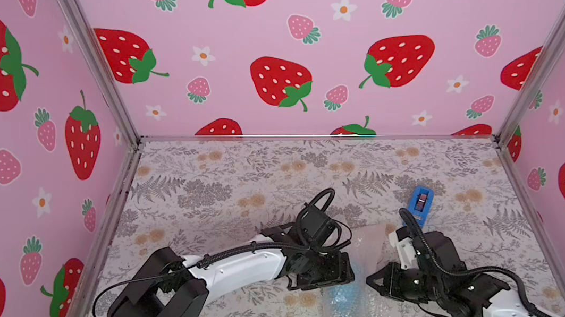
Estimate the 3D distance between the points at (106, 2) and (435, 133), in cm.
101.3
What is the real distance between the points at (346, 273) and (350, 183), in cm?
38.5
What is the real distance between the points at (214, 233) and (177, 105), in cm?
42.6
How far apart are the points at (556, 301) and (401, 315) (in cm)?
37.0
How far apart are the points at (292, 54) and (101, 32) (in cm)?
49.2
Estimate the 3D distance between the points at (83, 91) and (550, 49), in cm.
121.8
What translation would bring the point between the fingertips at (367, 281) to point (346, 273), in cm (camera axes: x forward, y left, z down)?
-5.5, 5.3, -3.1
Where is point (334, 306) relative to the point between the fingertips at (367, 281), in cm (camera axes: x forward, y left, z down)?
-2.5, 7.5, 4.5
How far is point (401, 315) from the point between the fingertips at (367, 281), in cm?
12.9
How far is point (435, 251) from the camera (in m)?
0.65
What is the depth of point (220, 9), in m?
0.95
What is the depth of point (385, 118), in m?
1.23
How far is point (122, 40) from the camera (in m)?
1.01
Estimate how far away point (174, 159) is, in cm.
118.9
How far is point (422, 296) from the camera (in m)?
0.71
